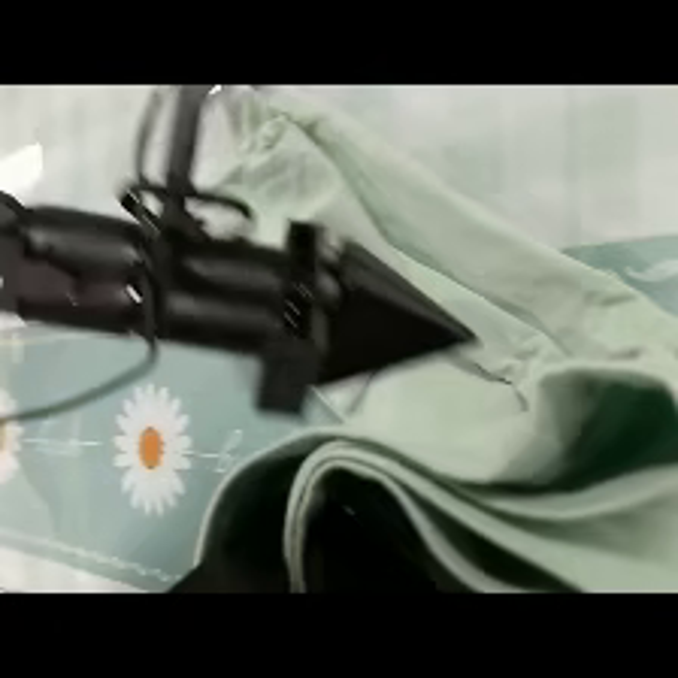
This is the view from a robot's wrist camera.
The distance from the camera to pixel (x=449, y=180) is 44 cm.
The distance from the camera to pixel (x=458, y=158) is 44 cm.
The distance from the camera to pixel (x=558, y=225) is 40 cm.
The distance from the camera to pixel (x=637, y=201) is 37 cm.
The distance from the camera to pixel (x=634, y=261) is 37 cm.
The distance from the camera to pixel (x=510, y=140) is 42 cm.
